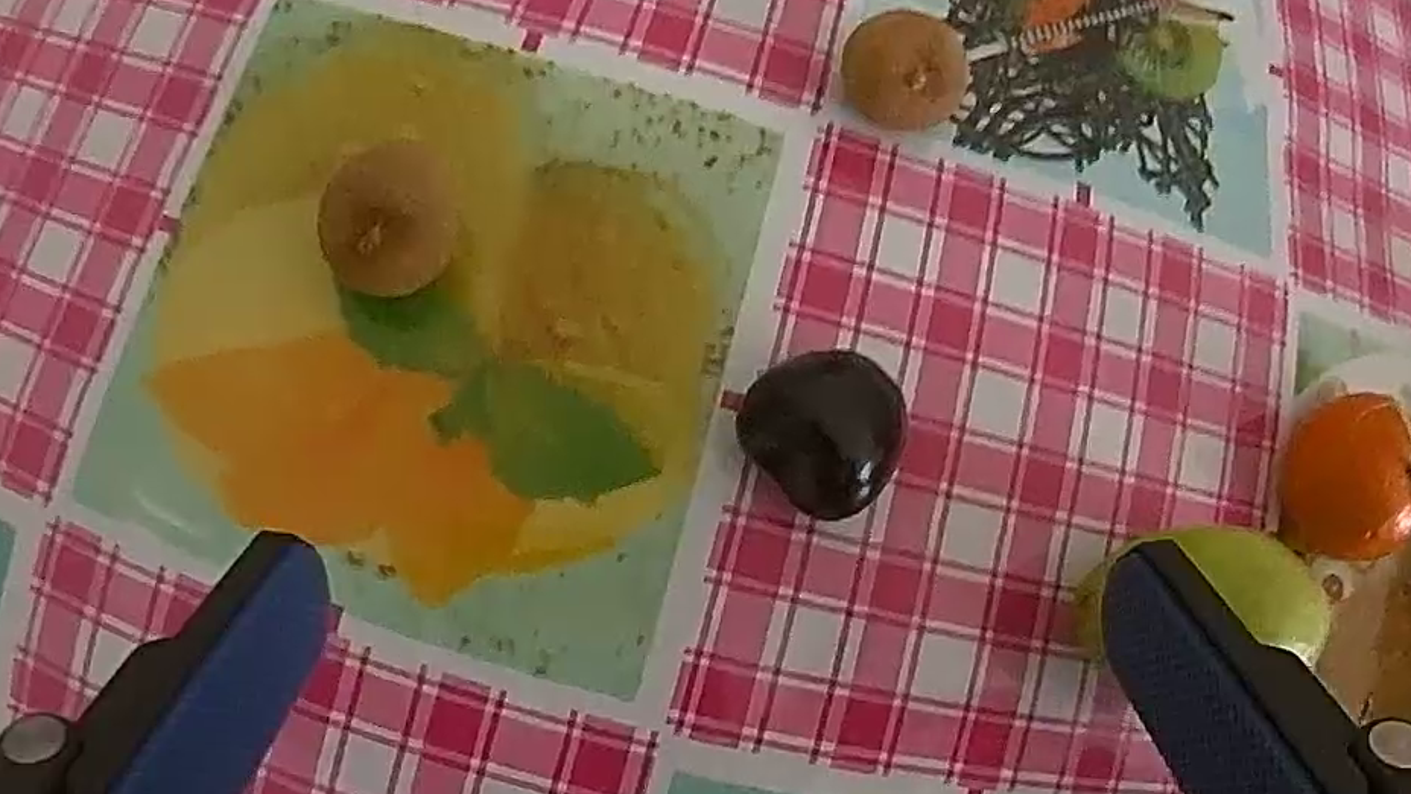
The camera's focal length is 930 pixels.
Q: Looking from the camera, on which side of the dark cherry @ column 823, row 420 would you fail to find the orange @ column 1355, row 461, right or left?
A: Left.
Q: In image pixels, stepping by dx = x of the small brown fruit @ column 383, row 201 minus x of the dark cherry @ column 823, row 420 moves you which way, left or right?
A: Left.
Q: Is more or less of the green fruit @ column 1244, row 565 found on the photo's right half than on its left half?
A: More.
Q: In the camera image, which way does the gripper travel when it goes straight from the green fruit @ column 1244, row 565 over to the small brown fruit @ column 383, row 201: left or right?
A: Left.
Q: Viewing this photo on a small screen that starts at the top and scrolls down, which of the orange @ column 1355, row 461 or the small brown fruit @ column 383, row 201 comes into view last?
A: The orange.
